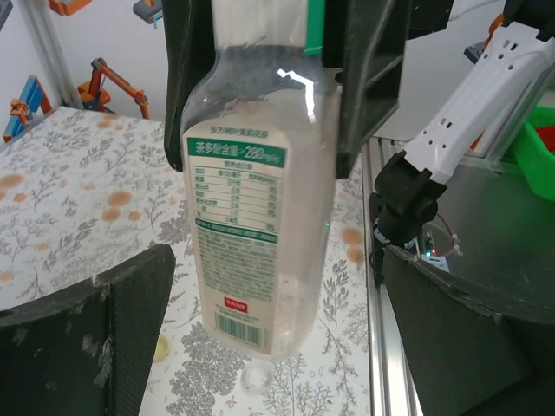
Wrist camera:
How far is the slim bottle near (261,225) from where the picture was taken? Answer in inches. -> About 5.3 in.
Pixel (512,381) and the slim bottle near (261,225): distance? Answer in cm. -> About 9.1 cm.
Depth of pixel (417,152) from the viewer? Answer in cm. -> About 45.5 cm.
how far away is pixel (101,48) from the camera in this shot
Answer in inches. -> About 29.7 in.
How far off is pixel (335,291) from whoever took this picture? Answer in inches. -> About 19.3 in.
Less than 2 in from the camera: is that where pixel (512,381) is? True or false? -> False.
